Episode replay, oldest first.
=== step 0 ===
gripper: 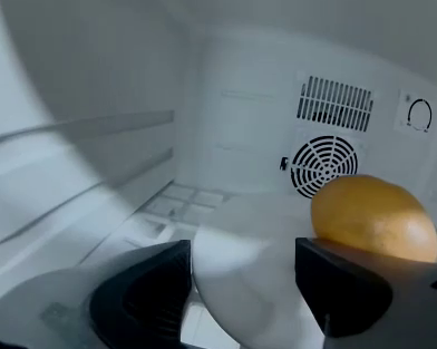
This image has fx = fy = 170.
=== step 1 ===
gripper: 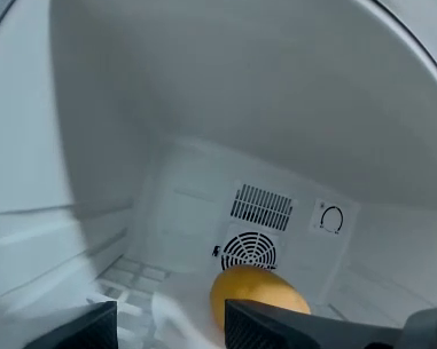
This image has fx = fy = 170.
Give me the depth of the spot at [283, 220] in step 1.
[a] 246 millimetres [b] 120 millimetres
a
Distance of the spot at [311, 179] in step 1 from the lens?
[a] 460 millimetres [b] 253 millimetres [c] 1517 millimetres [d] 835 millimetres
b
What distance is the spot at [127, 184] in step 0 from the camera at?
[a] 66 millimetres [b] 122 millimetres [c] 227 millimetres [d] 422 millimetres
b
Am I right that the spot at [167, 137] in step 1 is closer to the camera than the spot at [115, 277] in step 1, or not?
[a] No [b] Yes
a
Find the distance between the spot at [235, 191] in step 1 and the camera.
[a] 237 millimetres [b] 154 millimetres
a
